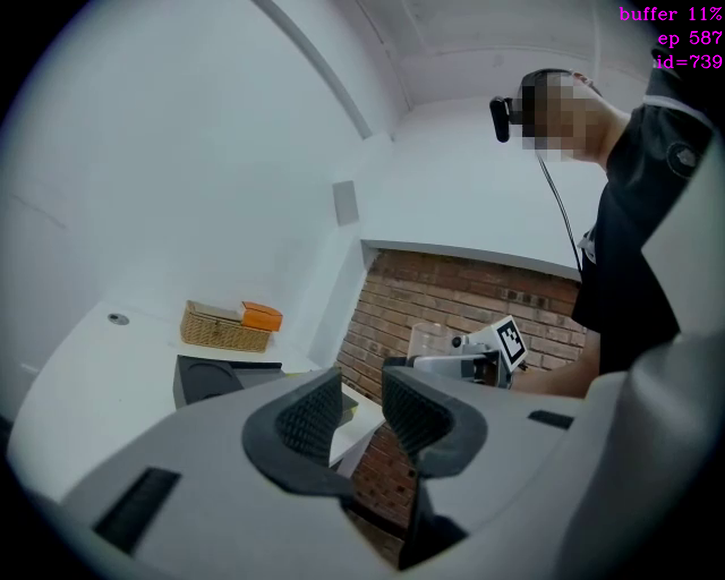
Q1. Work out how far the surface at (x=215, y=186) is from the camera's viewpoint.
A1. 41.9 cm.

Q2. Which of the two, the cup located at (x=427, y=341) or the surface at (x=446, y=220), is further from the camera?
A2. The surface at (x=446, y=220).

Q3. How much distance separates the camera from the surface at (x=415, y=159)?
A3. 89.8 cm.

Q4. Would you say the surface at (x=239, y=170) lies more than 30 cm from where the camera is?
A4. Yes.

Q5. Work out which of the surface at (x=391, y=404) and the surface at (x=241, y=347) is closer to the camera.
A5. The surface at (x=391, y=404).

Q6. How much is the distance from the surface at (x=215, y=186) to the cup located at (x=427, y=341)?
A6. 74.8 cm.

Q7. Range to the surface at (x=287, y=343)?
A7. 78.8 cm.

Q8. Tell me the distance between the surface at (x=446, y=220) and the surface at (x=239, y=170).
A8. 85.6 cm.

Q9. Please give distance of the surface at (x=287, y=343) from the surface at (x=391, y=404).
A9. 82.5 cm.

